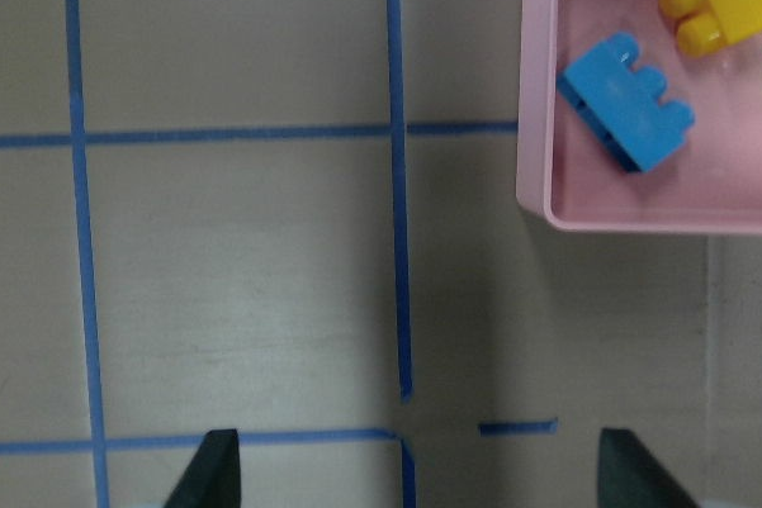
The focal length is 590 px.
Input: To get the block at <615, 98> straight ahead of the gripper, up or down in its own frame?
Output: Move the gripper up.
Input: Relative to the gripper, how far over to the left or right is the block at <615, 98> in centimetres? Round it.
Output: 15 centimetres right or so.
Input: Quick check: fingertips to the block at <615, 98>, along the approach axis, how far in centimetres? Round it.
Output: About 27 centimetres, forward only.
